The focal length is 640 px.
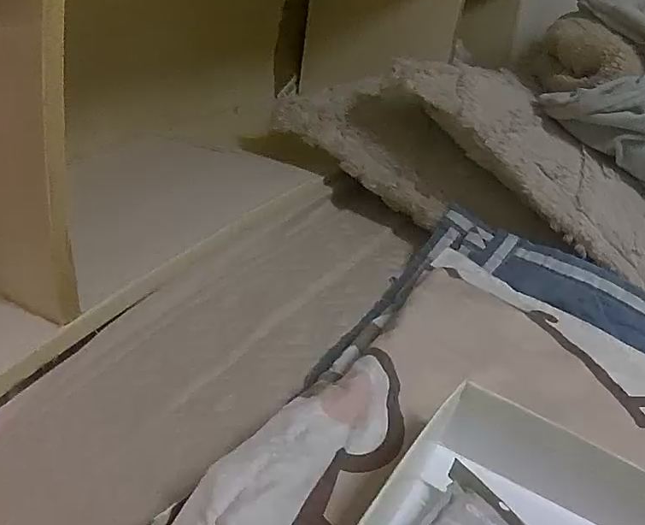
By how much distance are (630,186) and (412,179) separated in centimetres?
22.4

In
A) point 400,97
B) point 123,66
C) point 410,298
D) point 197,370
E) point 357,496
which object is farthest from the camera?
point 123,66

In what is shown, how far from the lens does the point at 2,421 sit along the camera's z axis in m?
0.360

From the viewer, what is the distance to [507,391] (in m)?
0.449

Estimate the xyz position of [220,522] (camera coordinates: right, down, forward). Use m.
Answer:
(-0.050, 0.120, 0.282)

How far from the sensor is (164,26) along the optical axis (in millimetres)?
743

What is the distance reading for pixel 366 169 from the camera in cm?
66.8

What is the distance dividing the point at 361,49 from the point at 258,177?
1.333 ft

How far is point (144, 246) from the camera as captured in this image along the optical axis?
0.525m

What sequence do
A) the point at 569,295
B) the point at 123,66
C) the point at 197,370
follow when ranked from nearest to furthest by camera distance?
the point at 197,370 < the point at 569,295 < the point at 123,66

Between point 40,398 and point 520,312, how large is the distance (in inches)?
15.20

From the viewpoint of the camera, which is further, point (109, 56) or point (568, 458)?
point (109, 56)

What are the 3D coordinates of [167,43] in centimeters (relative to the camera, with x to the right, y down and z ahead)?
(-19.5, -28.3, 76.0)

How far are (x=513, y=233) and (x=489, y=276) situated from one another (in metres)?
0.069

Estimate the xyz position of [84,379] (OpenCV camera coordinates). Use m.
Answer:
(-0.161, 0.071, 0.405)

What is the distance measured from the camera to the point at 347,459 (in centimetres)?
34.0

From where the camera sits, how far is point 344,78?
100.9 centimetres

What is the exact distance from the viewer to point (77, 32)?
0.626 metres

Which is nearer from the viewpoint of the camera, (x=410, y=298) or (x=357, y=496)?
(x=357, y=496)

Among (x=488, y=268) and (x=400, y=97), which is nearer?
(x=488, y=268)

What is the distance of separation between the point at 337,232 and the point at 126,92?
0.320 meters

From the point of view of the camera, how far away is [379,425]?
370 millimetres

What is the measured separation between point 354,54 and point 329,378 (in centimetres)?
70.8
